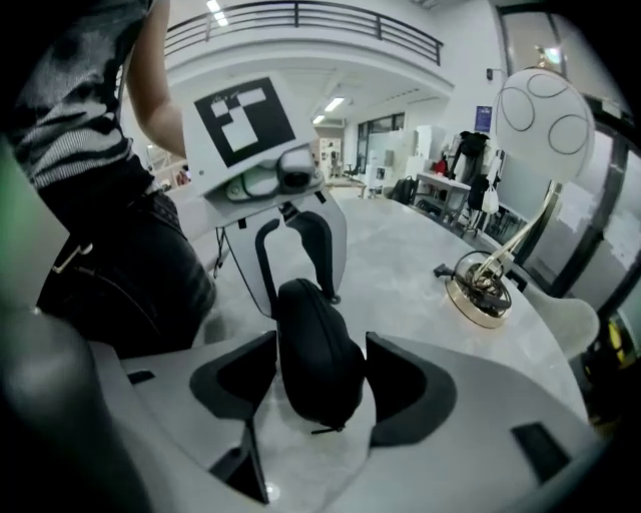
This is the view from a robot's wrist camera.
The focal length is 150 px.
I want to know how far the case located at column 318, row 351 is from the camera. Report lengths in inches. Roughly 3.6 in from the viewpoint.
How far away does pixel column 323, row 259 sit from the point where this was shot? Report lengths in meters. Roughly 0.146 m.
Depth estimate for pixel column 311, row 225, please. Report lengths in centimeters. Roughly 14.2 cm.
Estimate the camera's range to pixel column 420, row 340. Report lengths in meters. The depth is 0.165 m.
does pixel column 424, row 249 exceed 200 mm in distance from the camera Yes.
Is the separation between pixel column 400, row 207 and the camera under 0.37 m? No.
